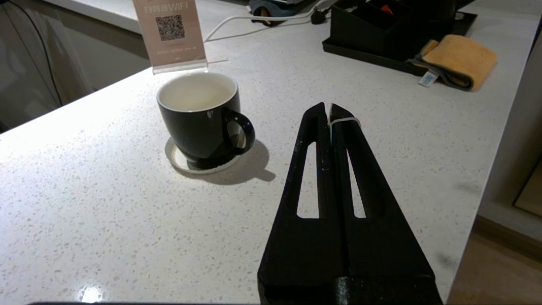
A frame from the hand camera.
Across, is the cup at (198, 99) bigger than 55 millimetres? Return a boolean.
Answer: true
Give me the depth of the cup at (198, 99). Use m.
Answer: 0.415 metres
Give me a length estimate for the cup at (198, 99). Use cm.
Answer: 11.9 centimetres
